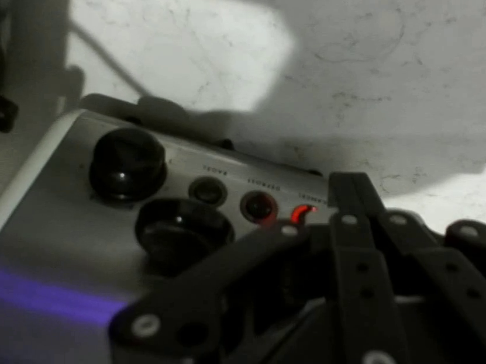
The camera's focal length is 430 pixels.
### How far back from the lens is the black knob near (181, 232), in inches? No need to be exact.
5

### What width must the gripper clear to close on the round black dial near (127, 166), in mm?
29

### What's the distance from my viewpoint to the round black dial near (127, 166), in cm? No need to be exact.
16

